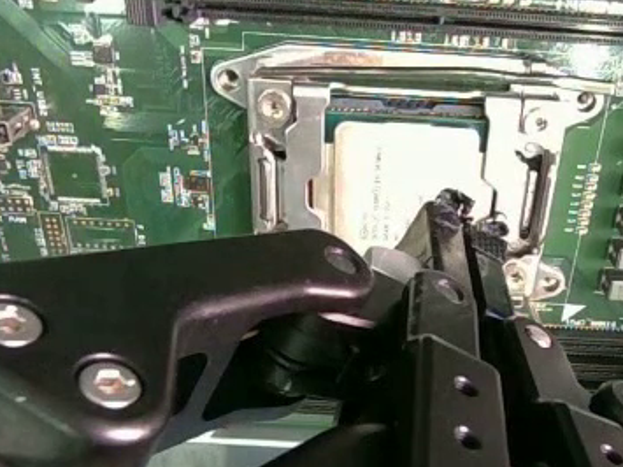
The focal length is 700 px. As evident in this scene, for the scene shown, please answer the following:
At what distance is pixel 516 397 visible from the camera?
107 mm

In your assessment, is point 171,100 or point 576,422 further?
point 171,100

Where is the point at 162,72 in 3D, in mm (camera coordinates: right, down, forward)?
(-38, -41, 190)

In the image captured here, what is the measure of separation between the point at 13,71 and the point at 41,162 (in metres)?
0.025

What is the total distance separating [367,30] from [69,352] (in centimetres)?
12.6

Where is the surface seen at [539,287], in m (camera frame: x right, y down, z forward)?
(0.069, 0.016, 0.204)

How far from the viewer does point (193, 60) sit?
0.615ft

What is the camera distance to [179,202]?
207 mm

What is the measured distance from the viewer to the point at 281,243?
10.9 cm

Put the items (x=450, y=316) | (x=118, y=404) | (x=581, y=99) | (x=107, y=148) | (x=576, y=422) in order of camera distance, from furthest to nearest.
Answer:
(x=107, y=148) > (x=581, y=99) > (x=450, y=316) > (x=576, y=422) > (x=118, y=404)

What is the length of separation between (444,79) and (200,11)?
63 mm

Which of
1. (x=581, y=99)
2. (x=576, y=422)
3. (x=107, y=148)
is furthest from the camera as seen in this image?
(x=107, y=148)

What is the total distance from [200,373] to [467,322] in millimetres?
47

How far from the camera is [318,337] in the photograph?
11.0cm

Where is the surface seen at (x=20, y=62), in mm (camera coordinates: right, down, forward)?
(-75, -44, 194)

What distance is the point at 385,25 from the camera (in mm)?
176

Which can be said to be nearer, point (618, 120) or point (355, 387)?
point (355, 387)

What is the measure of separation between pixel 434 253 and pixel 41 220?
0.411ft

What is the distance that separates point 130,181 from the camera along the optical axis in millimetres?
205

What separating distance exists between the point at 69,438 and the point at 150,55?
0.138m

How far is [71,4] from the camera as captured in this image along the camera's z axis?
0.609ft

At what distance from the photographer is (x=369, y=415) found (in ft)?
0.321
